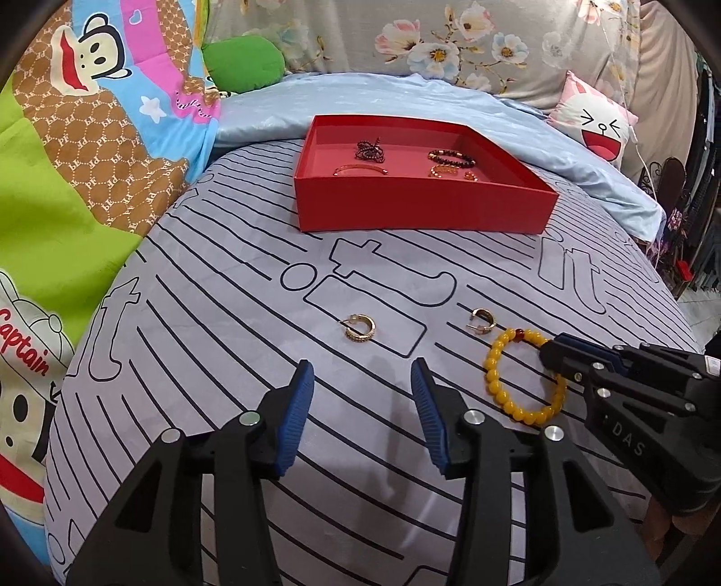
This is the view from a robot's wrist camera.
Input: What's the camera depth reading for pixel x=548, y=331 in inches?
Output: ~6 inches
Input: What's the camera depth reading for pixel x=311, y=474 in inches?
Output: ~4 inches
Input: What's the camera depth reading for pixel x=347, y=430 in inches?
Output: ~5 inches
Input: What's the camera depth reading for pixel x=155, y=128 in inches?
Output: ~11 inches
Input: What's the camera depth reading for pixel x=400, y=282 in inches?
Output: ~7 inches
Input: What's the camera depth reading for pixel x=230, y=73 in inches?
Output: ~25 inches
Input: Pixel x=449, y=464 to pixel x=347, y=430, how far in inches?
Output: ~3 inches
